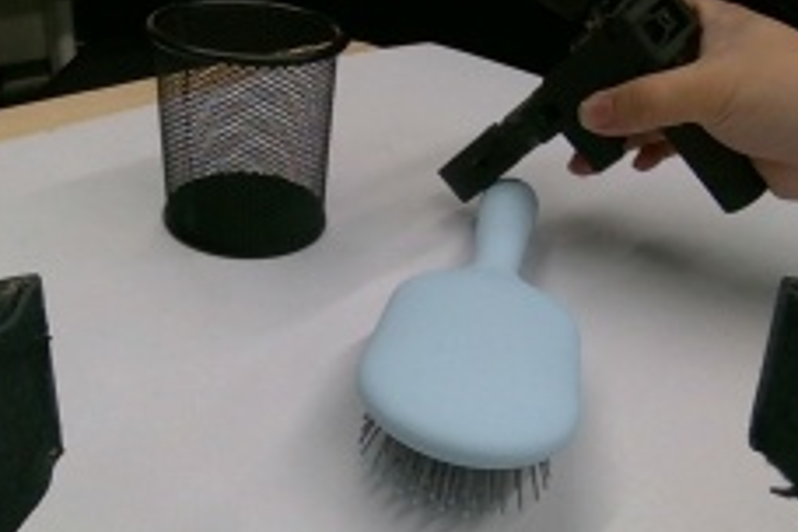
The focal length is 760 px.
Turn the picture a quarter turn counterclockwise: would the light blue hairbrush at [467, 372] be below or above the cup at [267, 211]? above
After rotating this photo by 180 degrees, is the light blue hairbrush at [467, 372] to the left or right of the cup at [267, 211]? left
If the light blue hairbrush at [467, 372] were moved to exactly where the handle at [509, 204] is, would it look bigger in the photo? no
